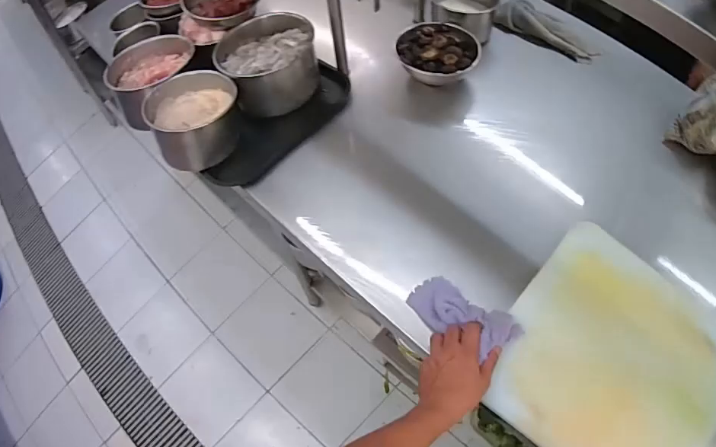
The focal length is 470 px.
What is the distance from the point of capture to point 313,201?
0.832m

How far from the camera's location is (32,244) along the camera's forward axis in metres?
1.927

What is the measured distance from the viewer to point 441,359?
59.9cm

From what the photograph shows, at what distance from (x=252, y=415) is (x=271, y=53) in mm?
1146

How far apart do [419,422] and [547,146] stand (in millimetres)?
676

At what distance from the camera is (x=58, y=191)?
2.066 metres

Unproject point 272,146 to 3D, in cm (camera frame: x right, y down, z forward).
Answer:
(-16.6, -14.9, 89.2)

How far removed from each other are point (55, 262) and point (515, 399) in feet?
6.808

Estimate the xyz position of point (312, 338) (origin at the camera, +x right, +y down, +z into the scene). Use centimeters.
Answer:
(-15.9, 39.7, 158.7)

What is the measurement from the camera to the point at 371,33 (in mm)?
1048

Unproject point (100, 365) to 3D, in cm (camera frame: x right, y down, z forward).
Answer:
(-100.0, 53.0, 155.3)

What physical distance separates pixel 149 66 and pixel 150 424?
1190 mm

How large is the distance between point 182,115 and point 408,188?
467 millimetres

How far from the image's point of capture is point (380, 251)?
2.522 ft

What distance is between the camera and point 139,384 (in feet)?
5.005

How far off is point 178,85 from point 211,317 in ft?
3.342

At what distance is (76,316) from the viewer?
5.546ft

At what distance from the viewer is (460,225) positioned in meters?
0.799
